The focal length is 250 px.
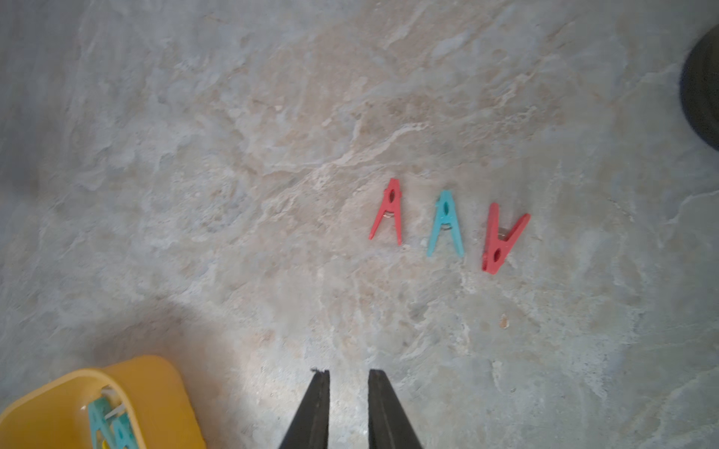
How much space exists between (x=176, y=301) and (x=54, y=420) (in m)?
0.163

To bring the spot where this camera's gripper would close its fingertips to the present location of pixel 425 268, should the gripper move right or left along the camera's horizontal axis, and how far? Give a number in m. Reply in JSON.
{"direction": "right", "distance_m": 0.070}

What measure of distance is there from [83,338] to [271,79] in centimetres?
35.3

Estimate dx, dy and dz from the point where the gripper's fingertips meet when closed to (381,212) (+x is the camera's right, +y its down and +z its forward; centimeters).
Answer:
(2.9, -7.1, 13.3)

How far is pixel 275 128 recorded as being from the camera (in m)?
0.261

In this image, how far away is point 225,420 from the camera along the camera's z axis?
0.851 feet

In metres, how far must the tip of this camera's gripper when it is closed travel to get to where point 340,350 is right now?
0.155

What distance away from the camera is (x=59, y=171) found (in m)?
0.314

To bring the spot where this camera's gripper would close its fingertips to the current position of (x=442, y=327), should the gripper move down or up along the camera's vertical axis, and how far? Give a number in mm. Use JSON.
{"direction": "down", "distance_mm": 25}

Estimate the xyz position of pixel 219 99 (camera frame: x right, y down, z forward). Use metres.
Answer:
(-0.140, -0.139, 0.273)

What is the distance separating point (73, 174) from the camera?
310 mm

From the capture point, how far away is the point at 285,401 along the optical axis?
24.9cm

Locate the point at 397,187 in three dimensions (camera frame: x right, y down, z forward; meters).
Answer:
(0.044, -0.041, 0.226)

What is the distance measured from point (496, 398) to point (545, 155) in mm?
200

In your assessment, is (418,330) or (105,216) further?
(105,216)

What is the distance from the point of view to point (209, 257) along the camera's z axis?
26.9 cm

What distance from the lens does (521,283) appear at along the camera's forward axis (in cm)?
21.7

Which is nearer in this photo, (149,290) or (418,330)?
(418,330)

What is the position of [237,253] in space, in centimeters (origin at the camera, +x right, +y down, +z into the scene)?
(-11.6, 1.6, 26.3)

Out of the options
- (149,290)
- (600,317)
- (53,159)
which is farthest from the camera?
(53,159)

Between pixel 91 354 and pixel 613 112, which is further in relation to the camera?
pixel 91 354

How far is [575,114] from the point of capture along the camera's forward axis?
216 mm

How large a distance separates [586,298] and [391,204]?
17.7 cm

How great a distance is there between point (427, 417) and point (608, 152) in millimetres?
263

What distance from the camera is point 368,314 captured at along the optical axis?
9.38 inches

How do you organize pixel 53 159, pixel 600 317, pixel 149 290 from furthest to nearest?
1. pixel 53 159
2. pixel 149 290
3. pixel 600 317

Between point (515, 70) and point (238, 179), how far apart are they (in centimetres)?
28.1
